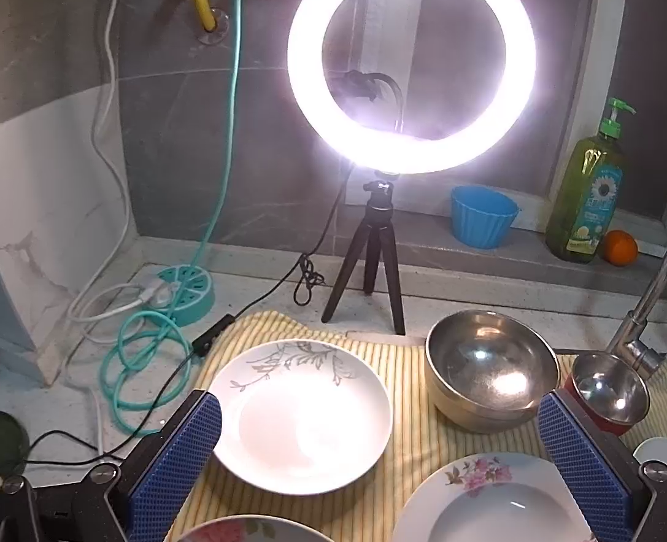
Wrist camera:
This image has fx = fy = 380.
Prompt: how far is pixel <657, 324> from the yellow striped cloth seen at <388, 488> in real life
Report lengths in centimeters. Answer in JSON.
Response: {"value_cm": 63.2}

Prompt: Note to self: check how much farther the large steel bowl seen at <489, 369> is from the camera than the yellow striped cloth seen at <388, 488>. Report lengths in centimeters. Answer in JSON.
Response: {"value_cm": 8.6}

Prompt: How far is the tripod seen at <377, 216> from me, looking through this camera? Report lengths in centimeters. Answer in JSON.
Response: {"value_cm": 43.0}

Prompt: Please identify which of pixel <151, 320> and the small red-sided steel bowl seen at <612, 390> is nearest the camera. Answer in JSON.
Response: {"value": "small red-sided steel bowl seen at <612, 390>"}

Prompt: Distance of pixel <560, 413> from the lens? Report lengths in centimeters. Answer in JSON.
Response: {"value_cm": 8.5}

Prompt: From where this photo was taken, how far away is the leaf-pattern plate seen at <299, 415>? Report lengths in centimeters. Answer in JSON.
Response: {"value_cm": 35.5}

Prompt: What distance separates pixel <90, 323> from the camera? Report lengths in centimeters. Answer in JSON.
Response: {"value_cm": 46.6}

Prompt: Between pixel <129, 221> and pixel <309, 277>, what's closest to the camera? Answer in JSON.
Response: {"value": "pixel <309, 277>"}

